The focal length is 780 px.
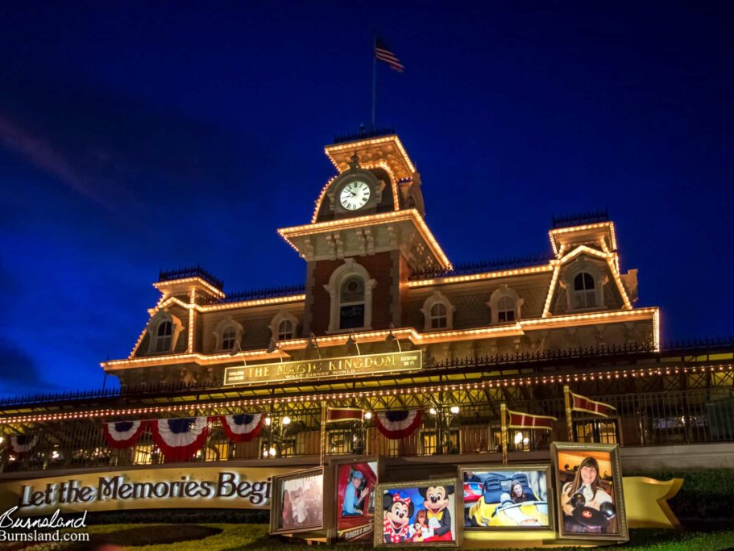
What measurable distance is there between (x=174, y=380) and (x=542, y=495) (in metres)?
28.8

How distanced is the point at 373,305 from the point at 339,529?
21.1m

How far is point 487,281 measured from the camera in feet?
122

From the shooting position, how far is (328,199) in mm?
40122

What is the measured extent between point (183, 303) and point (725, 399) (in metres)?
28.4

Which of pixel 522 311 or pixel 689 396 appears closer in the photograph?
pixel 689 396

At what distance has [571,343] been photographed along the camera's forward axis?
110 feet

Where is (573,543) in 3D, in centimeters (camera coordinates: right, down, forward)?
(392, 508, 1487)

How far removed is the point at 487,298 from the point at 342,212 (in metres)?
8.40

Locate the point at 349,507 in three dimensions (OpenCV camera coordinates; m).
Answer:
(-0.37, 4.85, 16.42)

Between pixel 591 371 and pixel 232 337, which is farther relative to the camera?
pixel 232 337

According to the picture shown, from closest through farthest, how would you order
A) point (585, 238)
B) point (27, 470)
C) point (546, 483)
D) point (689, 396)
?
1. point (546, 483)
2. point (689, 396)
3. point (27, 470)
4. point (585, 238)

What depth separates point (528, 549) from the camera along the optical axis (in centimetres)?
1466

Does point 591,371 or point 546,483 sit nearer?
point 546,483

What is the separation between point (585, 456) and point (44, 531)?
17.4m

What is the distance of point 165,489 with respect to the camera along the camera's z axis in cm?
2480

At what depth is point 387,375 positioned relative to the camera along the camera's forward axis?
2808 cm

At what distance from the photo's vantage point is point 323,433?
18.9 m

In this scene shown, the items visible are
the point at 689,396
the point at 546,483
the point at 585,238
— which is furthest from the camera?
the point at 585,238

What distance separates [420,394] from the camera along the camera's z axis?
27.6m

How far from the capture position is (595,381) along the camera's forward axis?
2826cm

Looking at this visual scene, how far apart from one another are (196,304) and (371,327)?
1102 centimetres

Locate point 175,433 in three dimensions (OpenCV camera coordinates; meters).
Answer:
(-6.55, 5.40, 26.74)
